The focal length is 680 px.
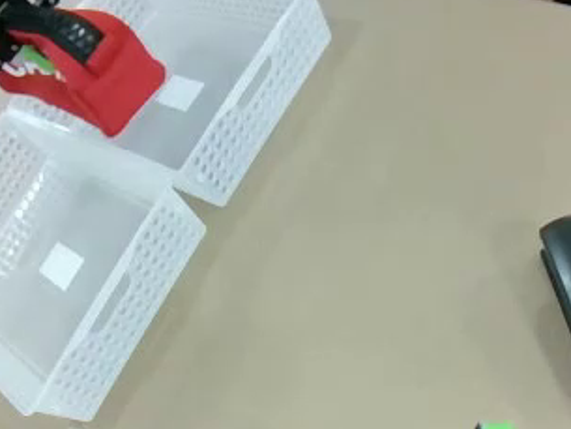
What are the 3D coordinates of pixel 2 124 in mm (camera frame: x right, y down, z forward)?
(-299, -98, 676)

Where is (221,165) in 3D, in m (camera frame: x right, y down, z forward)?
(-0.052, -0.040, 0.553)

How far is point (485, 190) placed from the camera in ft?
1.561

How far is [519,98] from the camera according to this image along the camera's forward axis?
0.499 meters

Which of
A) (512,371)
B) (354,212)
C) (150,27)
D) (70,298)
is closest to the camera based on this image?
(512,371)

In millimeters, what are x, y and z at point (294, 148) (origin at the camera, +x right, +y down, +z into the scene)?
(8, -55, 573)

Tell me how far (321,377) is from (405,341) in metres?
0.065

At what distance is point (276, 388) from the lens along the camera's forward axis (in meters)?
0.476

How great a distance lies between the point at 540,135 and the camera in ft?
1.562

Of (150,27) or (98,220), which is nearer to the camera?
(98,220)

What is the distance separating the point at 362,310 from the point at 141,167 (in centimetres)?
20.9

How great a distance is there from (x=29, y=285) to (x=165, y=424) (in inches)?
9.19

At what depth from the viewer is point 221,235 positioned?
1.853 feet

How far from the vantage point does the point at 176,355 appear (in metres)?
0.527

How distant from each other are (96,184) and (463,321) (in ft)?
1.293

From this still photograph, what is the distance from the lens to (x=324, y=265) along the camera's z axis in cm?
50.7

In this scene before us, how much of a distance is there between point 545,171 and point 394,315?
150 millimetres

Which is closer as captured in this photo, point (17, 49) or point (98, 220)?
point (17, 49)

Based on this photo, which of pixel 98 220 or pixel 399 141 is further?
pixel 98 220

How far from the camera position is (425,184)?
0.500m

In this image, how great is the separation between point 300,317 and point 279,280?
3.8 cm

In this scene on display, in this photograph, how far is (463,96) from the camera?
1.711 ft

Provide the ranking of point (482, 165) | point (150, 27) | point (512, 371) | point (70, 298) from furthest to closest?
point (150, 27) → point (70, 298) → point (482, 165) → point (512, 371)
